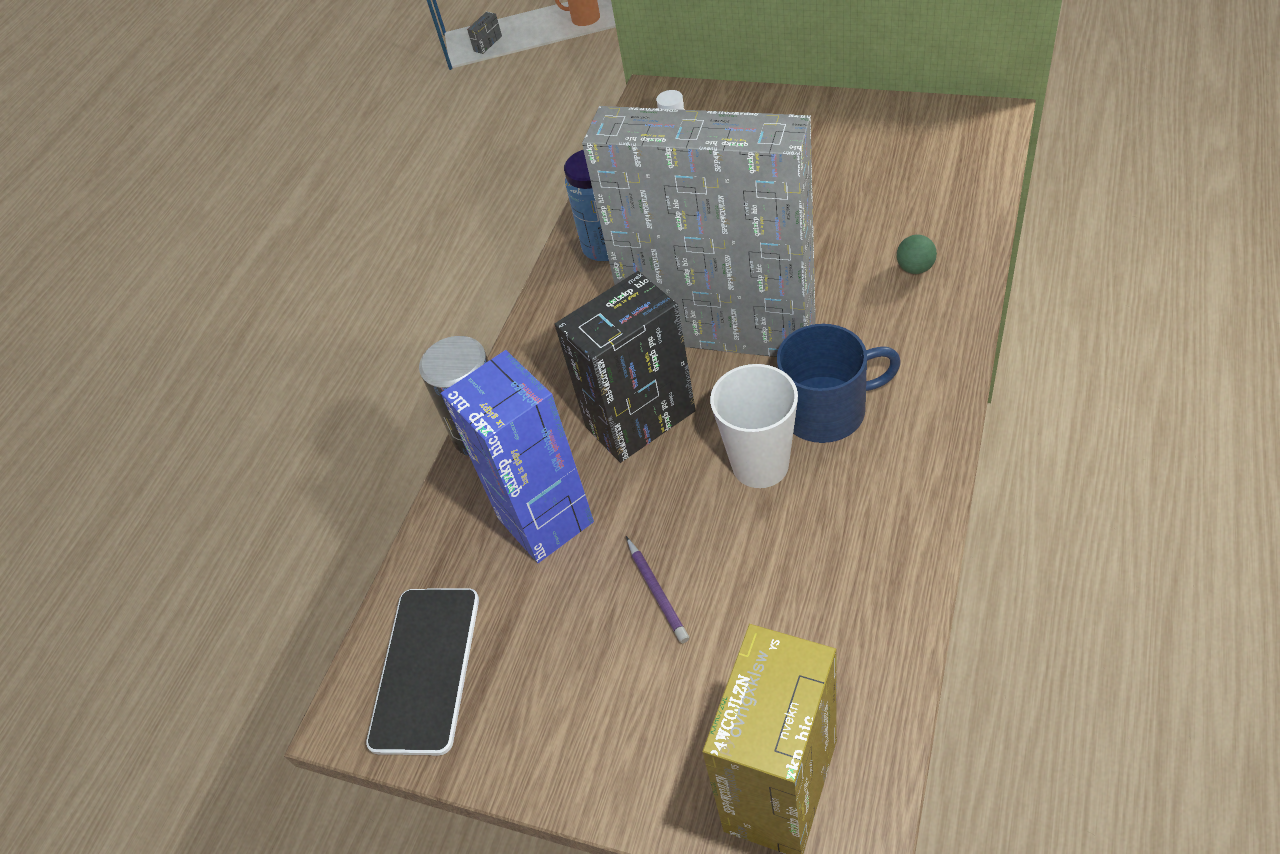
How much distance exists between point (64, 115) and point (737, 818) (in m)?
2.769

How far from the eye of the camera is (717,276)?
3.502 feet

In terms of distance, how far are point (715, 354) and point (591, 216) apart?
0.216 meters

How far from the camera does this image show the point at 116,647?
1.762 m

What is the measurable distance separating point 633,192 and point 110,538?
53.58 inches

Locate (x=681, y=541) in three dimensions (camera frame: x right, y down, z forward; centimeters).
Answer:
(3.9, 10.9, 101.9)

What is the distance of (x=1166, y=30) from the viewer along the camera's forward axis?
92.42 inches

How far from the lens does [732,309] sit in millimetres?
1100

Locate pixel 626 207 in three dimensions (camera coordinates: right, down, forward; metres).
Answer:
(-0.013, -0.210, 1.026)

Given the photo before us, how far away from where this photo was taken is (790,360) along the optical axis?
1.072 meters

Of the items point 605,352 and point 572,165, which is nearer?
point 605,352

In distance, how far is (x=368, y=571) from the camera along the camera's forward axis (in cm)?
178.1

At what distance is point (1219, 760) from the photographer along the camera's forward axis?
1403mm

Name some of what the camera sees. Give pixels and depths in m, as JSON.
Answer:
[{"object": "box", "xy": [628, 365], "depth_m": 0.997}]

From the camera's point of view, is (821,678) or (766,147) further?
(766,147)

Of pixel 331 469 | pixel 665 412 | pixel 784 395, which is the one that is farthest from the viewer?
pixel 331 469

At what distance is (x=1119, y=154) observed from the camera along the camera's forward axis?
6.987 ft

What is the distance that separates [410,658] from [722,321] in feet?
1.505
